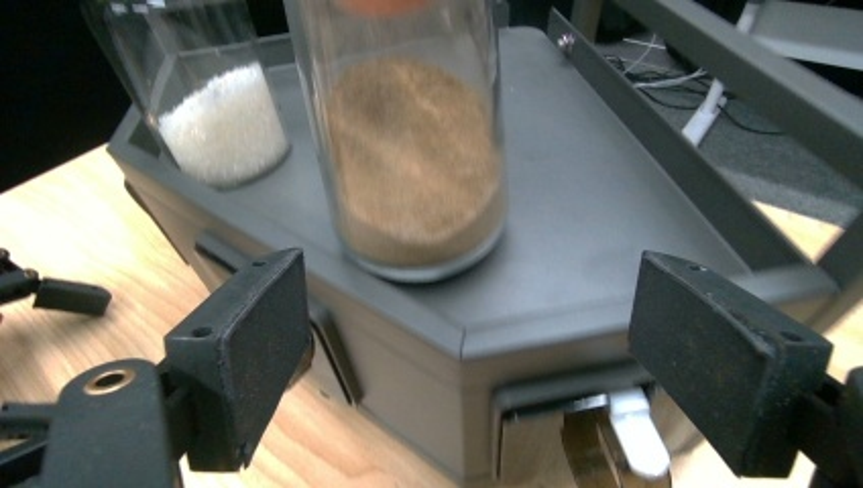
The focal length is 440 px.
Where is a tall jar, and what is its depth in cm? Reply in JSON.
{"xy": [397, 55], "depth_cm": 11.6}
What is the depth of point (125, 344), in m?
0.30
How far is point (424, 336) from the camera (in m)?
0.13
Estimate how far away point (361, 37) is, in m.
0.11
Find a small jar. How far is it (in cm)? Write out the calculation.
Position in the image: (178, 45)
Endpoints: (134, 101), (258, 62)
Apparent span = √((258 − 134)² + (101 − 62)²) = 130 px
True span ≈ 5.4 cm
Distance from the camera = focal length × true span / apparent span = 440 × 5.4 / 130 = 18.3 cm
